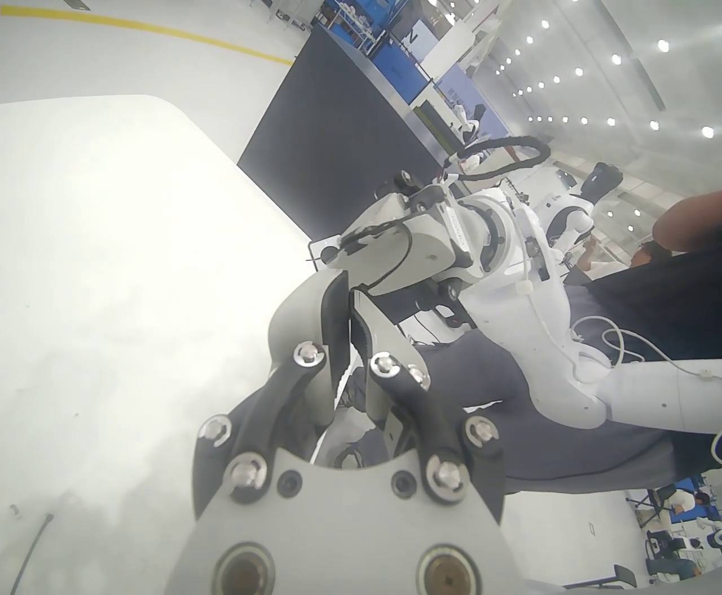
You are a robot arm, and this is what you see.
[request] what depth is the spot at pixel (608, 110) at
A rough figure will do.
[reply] ~432 cm
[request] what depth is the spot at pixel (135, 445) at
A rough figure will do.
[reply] ~23 cm
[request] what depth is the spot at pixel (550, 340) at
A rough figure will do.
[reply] ~30 cm
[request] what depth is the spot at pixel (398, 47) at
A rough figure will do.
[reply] ~437 cm
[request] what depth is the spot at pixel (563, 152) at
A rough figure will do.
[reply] ~539 cm
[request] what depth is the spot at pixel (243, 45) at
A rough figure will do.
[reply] ~262 cm
